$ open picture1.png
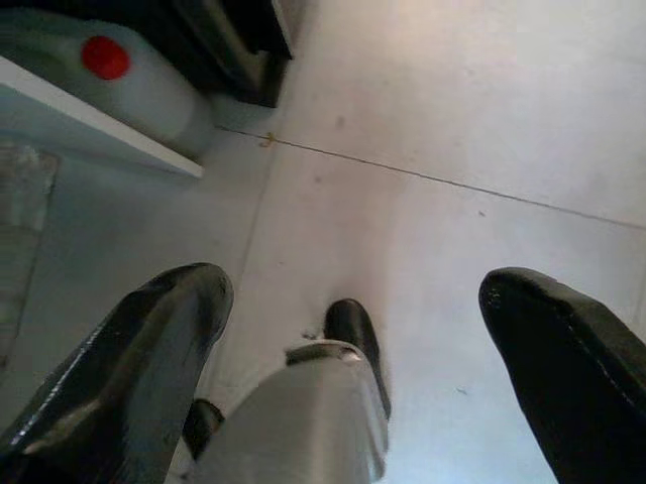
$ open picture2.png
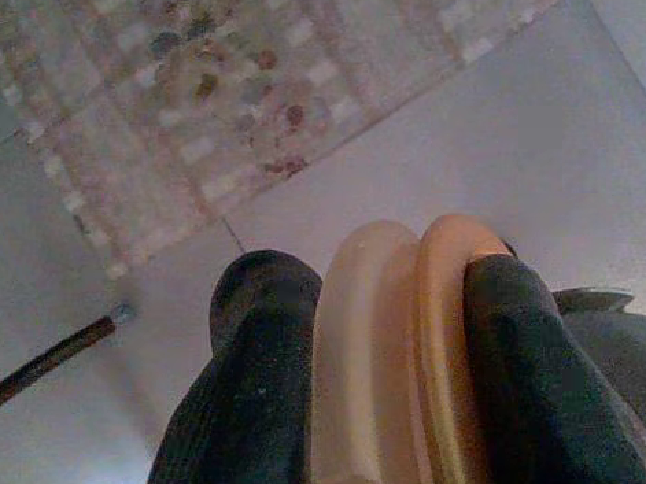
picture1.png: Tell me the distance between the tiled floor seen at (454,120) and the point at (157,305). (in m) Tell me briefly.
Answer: Around 0.626 meters, point to point.
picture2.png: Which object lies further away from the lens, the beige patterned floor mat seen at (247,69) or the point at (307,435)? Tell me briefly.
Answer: That would be the beige patterned floor mat seen at (247,69).
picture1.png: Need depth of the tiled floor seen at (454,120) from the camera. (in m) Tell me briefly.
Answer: Approximately 0.622 meters.
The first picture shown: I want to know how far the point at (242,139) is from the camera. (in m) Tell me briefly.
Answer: Its depth is about 0.655 meters.
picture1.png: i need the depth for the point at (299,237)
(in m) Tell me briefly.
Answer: It's 0.641 meters away.
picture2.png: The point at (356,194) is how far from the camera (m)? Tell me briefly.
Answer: Estimated at 0.649 meters.
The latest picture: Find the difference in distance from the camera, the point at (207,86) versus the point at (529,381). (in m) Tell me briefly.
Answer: Around 0.609 meters deeper.
